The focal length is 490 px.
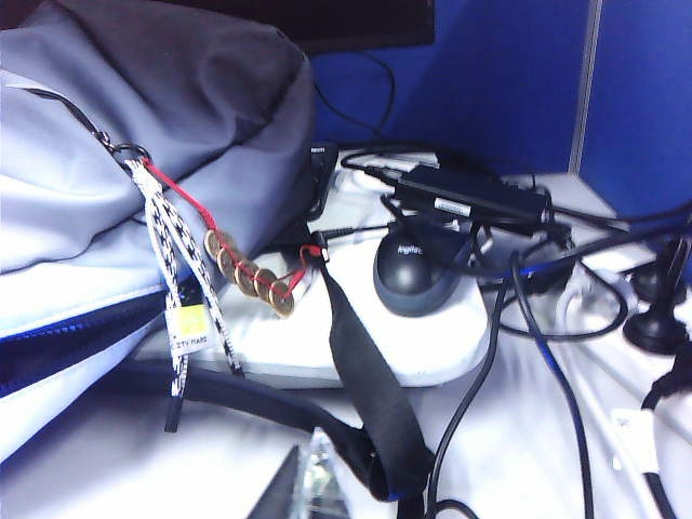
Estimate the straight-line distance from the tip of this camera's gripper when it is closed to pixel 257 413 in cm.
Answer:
20.9

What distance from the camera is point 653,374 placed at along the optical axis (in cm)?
30.2

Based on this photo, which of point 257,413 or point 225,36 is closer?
point 257,413

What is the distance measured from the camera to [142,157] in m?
0.306

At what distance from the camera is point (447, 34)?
638 mm

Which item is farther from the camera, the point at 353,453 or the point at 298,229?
the point at 298,229

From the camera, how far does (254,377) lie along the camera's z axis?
299mm

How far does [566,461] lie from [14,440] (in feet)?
0.968

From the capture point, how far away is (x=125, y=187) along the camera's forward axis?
0.290m

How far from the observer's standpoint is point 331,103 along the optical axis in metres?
0.685

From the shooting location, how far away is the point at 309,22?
1.640ft

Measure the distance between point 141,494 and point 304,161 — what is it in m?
0.242

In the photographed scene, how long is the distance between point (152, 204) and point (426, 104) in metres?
0.487

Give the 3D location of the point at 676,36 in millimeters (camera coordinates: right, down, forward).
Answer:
(294, -201, 444)

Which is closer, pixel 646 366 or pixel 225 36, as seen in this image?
pixel 646 366

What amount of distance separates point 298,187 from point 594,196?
43.7 centimetres

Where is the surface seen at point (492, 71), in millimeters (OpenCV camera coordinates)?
(187, -248, 658)

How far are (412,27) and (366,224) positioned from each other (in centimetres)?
21.2

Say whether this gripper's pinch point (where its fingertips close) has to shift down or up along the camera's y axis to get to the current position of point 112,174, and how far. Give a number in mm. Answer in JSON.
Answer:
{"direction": "up", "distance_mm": 86}

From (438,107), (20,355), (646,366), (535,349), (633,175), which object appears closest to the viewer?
(20,355)

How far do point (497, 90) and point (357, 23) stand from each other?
0.849 feet

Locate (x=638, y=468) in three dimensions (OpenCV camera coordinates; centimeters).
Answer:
(14.6, 10.7, 25.1)

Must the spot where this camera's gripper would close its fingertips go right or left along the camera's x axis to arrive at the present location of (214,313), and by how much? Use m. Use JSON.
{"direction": "left", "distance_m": 0.070}

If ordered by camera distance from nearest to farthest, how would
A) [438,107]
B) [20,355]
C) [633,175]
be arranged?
[20,355] < [633,175] < [438,107]

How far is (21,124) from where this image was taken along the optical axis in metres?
0.298

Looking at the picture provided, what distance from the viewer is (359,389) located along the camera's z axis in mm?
252

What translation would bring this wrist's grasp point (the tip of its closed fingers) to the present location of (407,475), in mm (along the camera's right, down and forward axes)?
(35, 66, 139)
